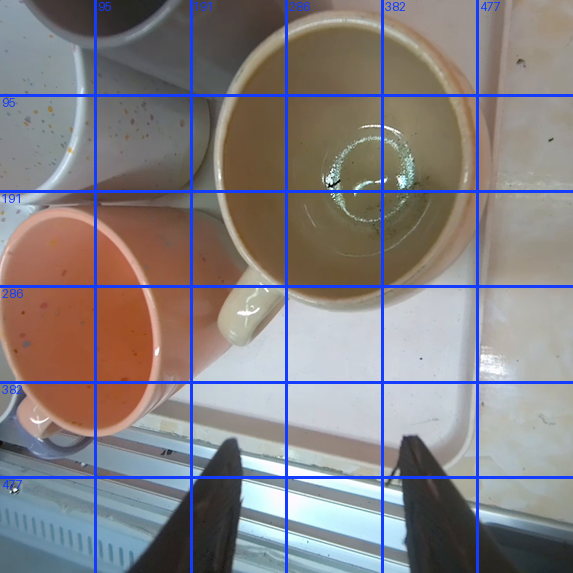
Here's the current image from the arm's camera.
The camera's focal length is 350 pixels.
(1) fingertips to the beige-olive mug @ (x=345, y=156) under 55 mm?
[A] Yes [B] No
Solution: B
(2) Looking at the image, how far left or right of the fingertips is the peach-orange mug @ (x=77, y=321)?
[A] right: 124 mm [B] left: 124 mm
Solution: B
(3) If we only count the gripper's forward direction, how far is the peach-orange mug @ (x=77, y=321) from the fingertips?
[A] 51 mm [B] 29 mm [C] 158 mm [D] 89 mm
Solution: D
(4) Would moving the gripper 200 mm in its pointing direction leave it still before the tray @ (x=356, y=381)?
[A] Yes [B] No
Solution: B
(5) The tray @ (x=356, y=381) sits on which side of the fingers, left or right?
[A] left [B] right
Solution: B
